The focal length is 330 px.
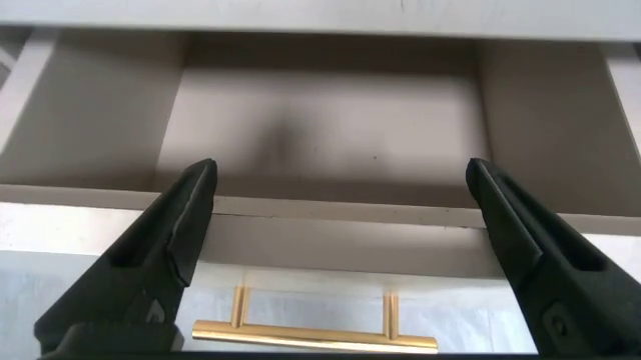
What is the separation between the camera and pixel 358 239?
12.3cm

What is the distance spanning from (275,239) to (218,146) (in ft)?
0.68

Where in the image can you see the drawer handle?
(315, 335)

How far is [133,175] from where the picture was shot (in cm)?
26.8

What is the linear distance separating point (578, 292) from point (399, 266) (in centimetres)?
5.5

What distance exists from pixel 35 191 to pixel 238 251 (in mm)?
101

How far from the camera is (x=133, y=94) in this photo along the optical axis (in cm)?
26.5

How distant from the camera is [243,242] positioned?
123 mm

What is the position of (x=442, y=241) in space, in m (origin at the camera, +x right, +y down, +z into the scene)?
(0.045, 0.023, 0.120)

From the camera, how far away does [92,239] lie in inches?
4.98

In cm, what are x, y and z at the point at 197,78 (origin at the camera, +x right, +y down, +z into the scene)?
(-12.7, -10.6, 34.2)

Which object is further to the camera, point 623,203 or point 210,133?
point 210,133

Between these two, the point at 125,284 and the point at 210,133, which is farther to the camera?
the point at 210,133

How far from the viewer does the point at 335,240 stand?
0.401 feet

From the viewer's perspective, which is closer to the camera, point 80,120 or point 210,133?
point 80,120

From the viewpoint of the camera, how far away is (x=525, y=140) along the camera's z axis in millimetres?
245

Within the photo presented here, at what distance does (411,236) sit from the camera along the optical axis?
12.3 centimetres
